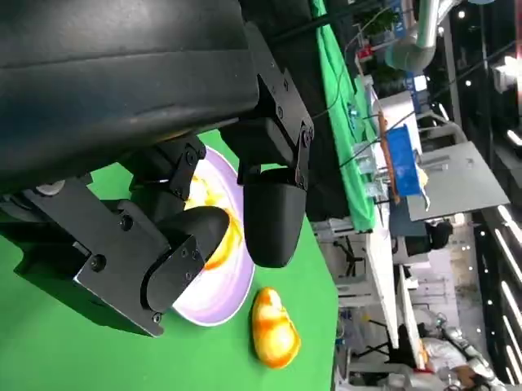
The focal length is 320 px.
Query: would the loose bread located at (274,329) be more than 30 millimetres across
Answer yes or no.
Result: yes
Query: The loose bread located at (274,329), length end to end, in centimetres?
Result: 9.5 centimetres
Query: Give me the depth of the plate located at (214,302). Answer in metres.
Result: 0.362 metres
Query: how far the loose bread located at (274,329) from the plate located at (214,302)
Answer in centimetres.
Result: 9.9 centimetres
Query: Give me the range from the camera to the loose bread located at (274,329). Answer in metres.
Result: 0.411 metres
